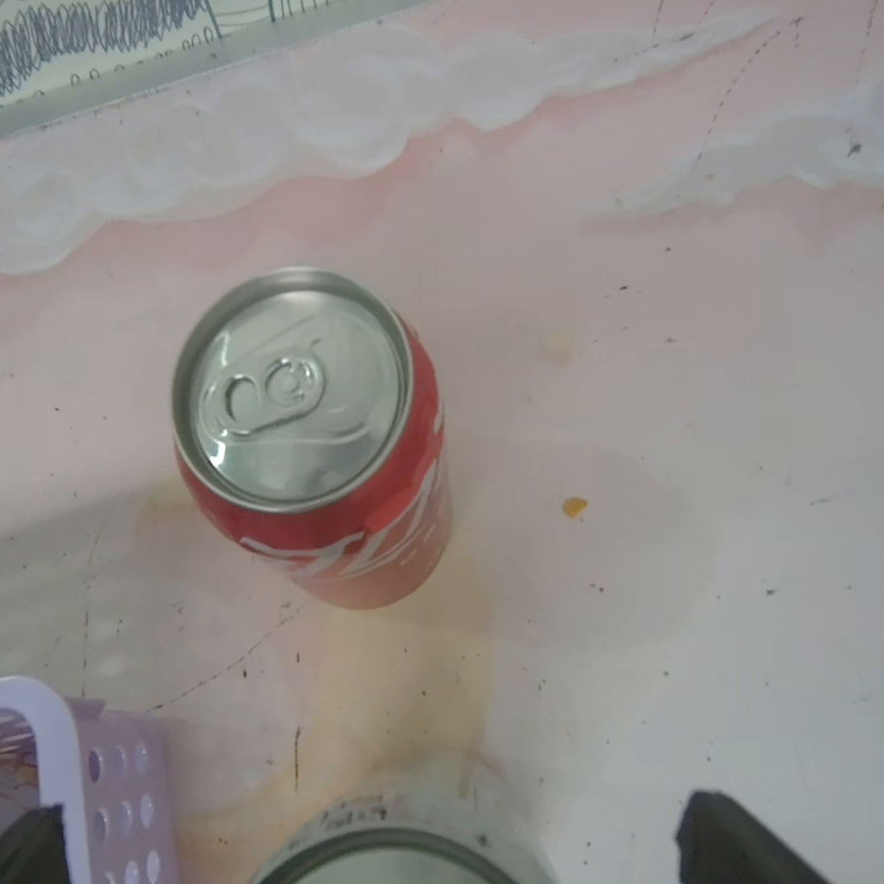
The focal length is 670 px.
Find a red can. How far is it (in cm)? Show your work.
Pixel: (310, 426)
Edges: (179, 450), (443, 429)
Span in pixels = sqrt((443 - 179)**2 + (450 - 429)**2) = 265 px
Real span ~ 5.8 cm
Depth = focal length * real span / span in pixels = 670 * 5.8 / 265 = 14.7 cm
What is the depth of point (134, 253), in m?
0.308
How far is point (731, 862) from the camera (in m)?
0.083
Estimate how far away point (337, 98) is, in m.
0.319
